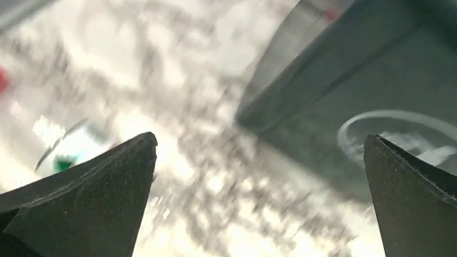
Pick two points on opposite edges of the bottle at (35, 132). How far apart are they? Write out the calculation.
True span ~ 6.9 cm
Endpoints: (20, 159), (54, 101)
Span in the image = sqrt((54 - 20)**2 + (159 - 101)**2) = 67 px
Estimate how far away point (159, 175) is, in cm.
41.0
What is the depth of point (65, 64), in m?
0.41
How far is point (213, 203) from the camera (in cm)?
42.8
